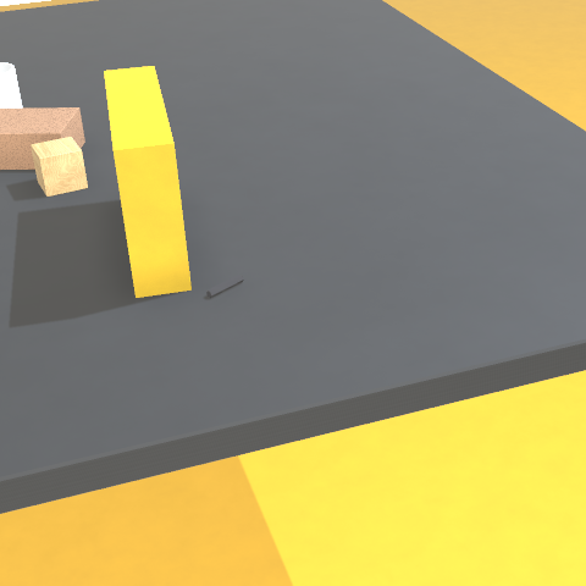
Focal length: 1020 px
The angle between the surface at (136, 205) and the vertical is 0°.
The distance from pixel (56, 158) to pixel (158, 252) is 25 cm.
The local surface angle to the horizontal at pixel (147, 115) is 0°.
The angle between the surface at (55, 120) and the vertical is 90°.
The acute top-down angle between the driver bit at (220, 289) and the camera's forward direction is 47°.
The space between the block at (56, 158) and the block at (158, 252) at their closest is 5 cm.
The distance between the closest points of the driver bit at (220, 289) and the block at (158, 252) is 2 cm.
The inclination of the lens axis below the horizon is 30°.
